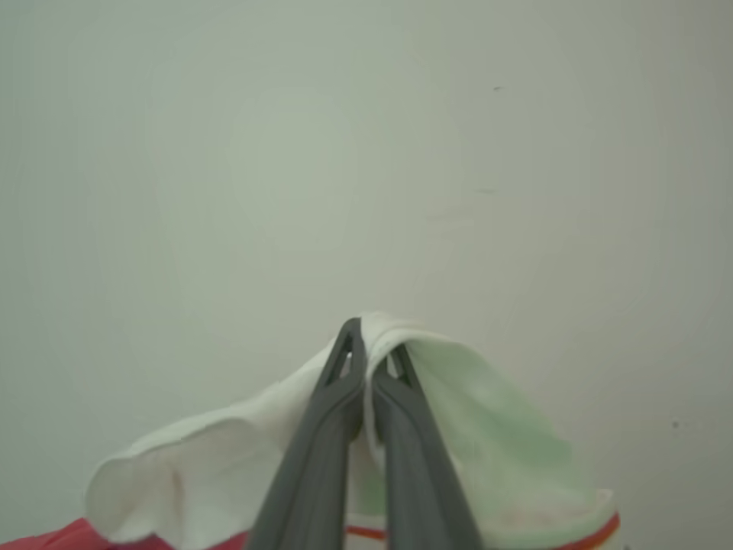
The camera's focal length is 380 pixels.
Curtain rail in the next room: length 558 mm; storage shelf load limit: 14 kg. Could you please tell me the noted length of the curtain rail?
558 mm
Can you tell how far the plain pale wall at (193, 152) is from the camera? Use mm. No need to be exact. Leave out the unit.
434
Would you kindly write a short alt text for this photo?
A robot gripper holding up a pale cloth against a plain, light background.
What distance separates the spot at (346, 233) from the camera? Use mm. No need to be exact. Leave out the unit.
423
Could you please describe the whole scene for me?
Two dark gripper fingers reach up from the bottom of the view, with a pale, whitish-green piece of fabric draped around their tips. Part of something red shows at the lower left, and the fabric has a reddish-orange edge at the lower right. Behind it all is a plain, pale greenish-grey surface with a few small marks.
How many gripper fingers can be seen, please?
There are two gripper fingers in view.
